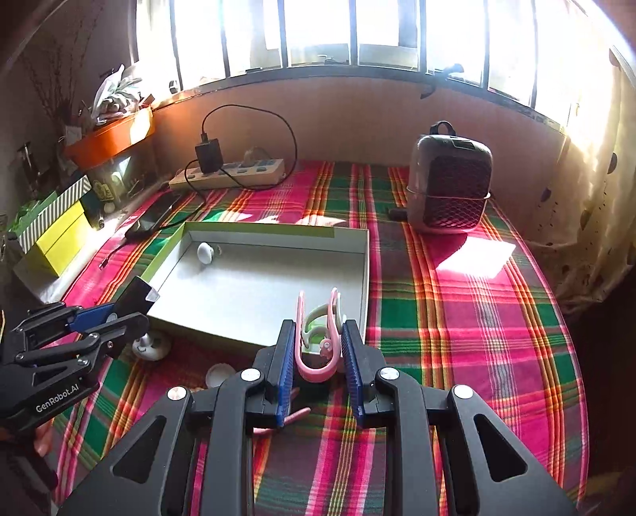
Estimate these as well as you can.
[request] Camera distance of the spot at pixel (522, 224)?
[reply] 48.1 centimeters
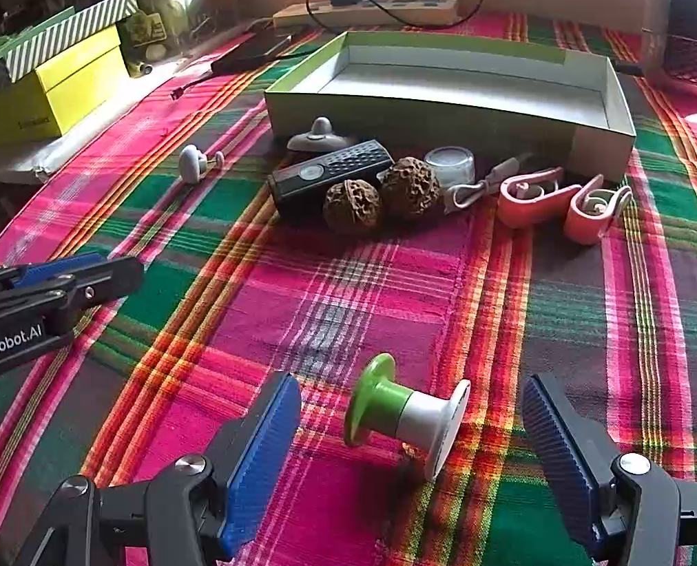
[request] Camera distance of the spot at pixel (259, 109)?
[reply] 33.8 centimeters
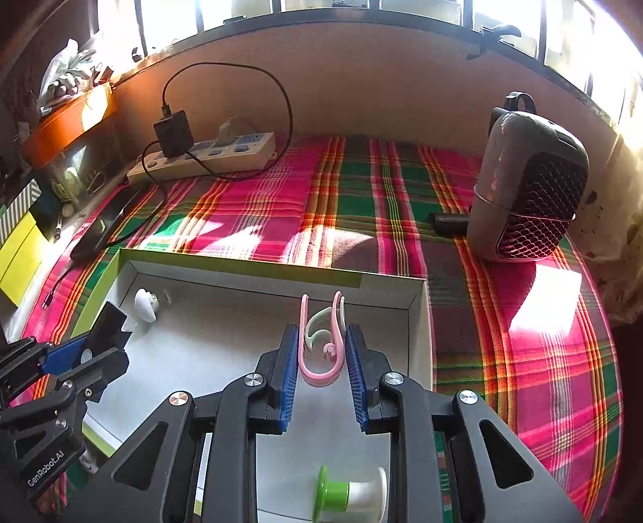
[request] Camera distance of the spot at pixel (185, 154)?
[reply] 29.9 centimeters
